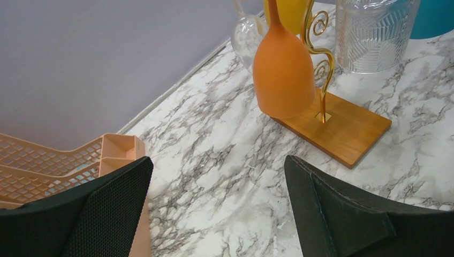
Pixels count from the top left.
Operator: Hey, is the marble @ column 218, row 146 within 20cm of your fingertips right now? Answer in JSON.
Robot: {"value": false}
